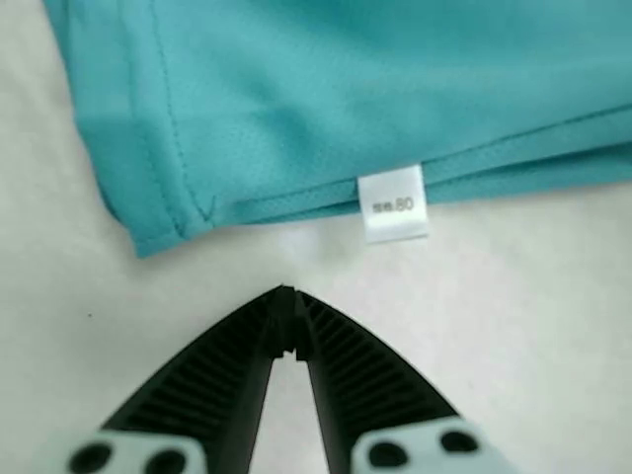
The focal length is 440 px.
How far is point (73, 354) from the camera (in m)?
0.136
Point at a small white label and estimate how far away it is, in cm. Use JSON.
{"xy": [391, 195], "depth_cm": 10.4}
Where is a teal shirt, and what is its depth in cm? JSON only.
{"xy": [227, 113], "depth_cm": 10.4}
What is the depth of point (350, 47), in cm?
10.4
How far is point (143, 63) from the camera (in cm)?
10.5
